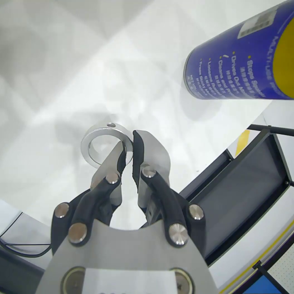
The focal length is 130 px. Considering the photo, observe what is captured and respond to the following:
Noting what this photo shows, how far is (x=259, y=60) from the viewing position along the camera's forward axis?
0.08 m

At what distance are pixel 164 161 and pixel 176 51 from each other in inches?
5.06

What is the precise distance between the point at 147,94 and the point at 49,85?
0.10 metres

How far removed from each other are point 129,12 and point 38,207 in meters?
0.26

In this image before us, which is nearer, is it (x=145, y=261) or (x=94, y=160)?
(x=145, y=261)

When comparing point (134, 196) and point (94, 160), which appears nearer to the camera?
point (94, 160)

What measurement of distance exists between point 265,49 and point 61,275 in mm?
149

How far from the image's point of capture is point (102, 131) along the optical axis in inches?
4.57

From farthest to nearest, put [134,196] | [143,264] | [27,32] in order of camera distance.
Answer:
[134,196] → [27,32] → [143,264]

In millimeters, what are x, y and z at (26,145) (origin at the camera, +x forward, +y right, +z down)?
(134, -138, -1)

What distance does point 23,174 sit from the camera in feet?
0.47

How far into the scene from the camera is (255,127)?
0.56 meters

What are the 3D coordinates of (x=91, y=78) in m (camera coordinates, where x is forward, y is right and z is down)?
(0.131, -0.060, -0.073)

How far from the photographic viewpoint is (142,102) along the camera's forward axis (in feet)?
0.50

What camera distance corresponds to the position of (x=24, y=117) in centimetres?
12.5

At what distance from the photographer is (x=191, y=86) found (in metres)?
0.15

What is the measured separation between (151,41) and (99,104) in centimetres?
8.9

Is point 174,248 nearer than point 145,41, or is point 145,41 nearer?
point 174,248

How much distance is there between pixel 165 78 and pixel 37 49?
0.14m

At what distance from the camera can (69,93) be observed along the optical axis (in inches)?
5.13

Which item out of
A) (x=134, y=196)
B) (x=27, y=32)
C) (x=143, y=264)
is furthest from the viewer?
(x=134, y=196)

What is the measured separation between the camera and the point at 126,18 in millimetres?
122

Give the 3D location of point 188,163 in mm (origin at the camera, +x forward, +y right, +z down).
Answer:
(198, 57, 24)
